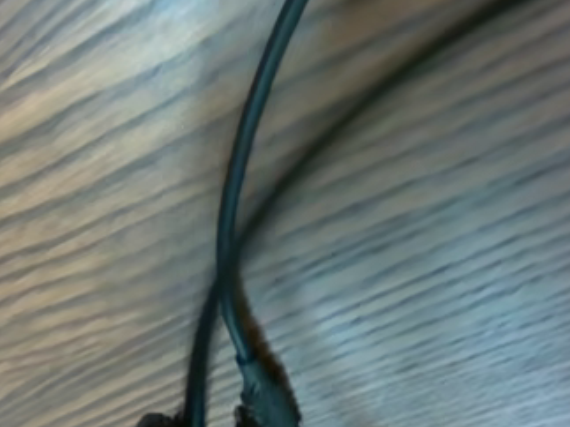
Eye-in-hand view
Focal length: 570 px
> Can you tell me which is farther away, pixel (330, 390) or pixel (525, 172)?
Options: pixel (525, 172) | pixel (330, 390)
pixel (330, 390)
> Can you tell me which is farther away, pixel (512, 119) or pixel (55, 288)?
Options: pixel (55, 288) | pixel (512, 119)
pixel (55, 288)
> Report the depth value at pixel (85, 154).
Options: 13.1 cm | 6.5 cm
13.1 cm
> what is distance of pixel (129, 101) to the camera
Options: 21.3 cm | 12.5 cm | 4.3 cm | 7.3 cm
12.5 cm
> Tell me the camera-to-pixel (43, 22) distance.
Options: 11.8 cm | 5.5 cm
11.8 cm
